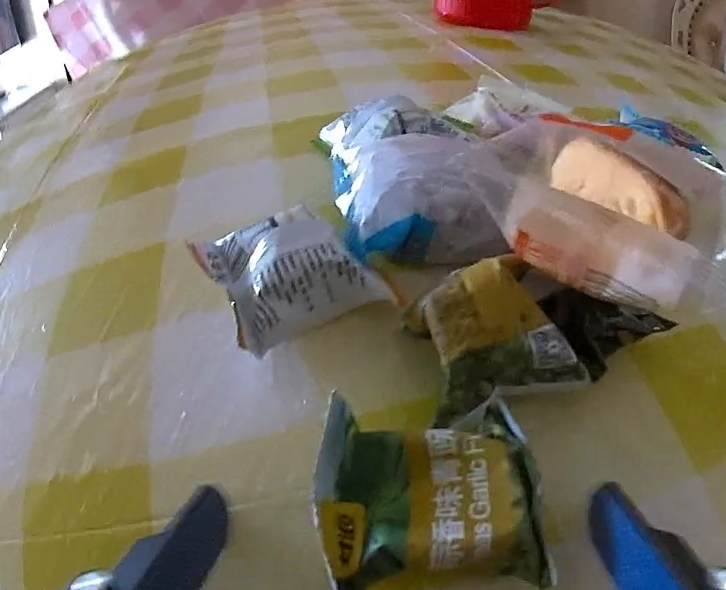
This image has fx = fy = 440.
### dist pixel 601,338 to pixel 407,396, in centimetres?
6.2 centimetres

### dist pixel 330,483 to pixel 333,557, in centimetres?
1.8 centimetres

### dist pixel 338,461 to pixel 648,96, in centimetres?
46.2 centimetres

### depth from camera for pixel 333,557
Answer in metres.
0.089 metres

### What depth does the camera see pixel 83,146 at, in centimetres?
30.4 centimetres

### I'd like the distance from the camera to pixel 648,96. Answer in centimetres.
35.7 centimetres

